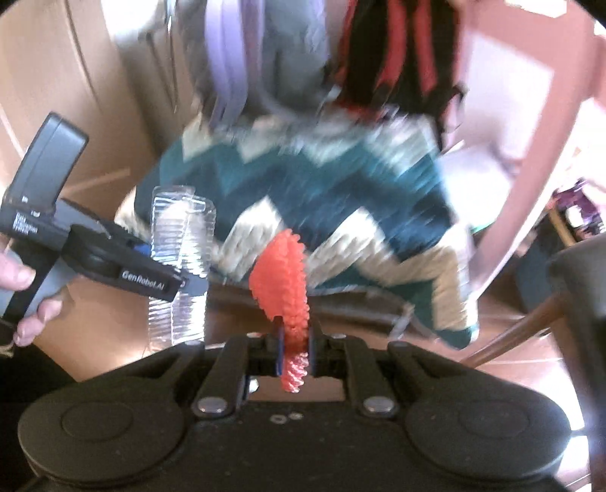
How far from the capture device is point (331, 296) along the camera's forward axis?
627mm

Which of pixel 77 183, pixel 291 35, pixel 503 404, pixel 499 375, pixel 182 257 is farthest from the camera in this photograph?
pixel 77 183

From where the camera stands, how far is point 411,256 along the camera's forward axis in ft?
1.33

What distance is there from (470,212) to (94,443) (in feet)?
2.18

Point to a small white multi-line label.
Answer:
(26, 223)

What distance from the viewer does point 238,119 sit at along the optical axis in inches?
22.83

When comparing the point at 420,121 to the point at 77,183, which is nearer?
the point at 420,121

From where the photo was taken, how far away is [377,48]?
474 millimetres

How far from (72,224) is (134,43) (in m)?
0.80

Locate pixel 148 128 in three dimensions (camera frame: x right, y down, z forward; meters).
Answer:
(-0.492, -0.423, 0.770)

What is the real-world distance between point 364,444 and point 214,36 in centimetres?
56.4

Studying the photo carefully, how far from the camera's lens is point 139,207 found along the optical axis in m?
0.46

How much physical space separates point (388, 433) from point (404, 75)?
0.66 m

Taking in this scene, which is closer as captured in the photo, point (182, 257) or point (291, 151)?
point (182, 257)

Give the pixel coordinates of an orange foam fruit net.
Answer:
(284, 276)

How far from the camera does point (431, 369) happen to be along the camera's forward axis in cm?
7.3

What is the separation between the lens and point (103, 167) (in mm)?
849

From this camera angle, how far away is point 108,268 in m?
0.14

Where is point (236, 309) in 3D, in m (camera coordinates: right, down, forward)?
(-0.167, 0.145, 0.757)
